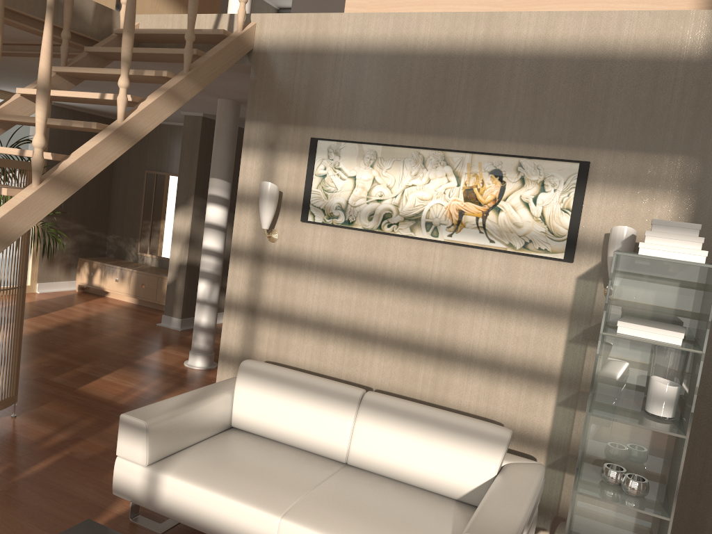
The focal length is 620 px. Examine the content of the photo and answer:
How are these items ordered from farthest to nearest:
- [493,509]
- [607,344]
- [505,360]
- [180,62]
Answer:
[180,62] → [505,360] → [607,344] → [493,509]

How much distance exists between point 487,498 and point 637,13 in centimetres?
226

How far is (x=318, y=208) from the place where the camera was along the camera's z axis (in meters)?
3.56

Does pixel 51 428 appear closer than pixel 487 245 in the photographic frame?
No

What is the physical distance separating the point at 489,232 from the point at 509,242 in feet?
0.37

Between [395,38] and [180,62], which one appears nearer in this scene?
[395,38]

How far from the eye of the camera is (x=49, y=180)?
2.61 m

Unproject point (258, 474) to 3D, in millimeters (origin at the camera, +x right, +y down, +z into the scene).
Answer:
(-436, 927, 2754)

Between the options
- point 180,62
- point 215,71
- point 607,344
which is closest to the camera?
point 607,344

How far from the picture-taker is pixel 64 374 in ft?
16.2

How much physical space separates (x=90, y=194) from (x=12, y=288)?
16.4 ft

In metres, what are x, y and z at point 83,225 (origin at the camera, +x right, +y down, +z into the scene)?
(-3.71, -0.56, 8.37)

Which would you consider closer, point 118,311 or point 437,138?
point 437,138

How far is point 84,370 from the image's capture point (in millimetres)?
5081

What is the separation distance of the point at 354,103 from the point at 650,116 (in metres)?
1.52

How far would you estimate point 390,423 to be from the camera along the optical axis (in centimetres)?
293

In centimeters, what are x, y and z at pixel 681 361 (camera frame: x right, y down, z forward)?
(127, 37, 240)

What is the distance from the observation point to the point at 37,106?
253 centimetres

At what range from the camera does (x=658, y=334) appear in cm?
233

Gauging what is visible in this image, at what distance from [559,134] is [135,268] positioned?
20.8 ft

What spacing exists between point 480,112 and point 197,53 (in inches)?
62.1

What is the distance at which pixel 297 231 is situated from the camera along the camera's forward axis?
3.64 m

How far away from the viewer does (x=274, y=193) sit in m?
3.56
